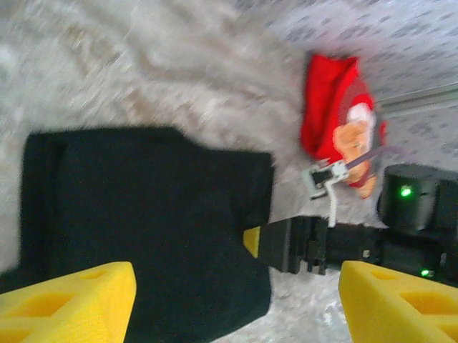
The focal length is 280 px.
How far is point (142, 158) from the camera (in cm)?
28.9
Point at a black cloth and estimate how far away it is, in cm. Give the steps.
Location: (144, 196)
Endpoints: (21, 232), (241, 236)
Apparent size = sqrt((241 - 21)^2 + (236 - 232)^2) = 220 px
Real size ≈ 22.1 cm
Depth = focal length * real size / apparent size = 280 * 22.1 / 220 = 28.1 cm
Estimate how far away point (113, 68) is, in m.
0.28
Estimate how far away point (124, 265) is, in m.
0.09
